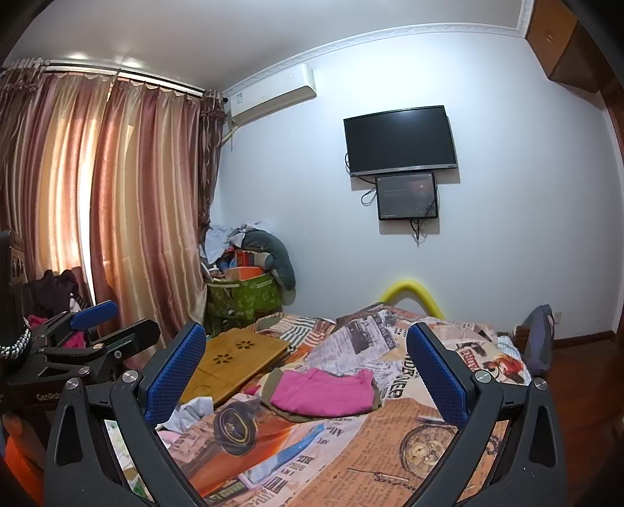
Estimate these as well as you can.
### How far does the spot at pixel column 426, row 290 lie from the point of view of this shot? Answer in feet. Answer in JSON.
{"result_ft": 4.9}

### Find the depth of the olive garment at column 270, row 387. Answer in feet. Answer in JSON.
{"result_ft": 2.0}

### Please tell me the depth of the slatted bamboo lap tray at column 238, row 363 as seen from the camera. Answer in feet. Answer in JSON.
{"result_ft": 2.7}

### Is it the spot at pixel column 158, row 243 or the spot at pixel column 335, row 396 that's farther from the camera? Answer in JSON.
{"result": "spot at pixel column 158, row 243"}

